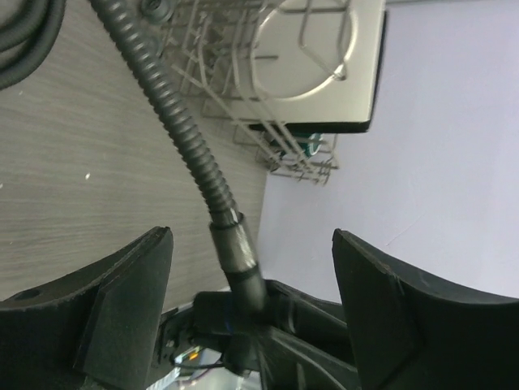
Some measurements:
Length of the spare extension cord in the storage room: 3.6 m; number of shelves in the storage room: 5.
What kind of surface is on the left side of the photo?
A greyish surface with wood-like grain

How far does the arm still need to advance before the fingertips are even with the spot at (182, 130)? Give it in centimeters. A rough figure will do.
2 cm along the approach axis.

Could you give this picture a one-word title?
Gripper

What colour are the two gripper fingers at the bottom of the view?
The gripper fingers are black.

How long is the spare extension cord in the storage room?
The spare extension cord is 3.6 m long.

